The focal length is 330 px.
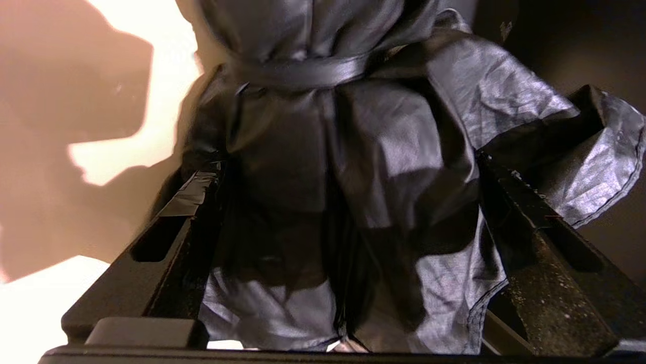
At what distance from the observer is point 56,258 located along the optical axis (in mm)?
130

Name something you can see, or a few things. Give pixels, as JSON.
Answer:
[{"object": "umbrella", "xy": [353, 151]}]
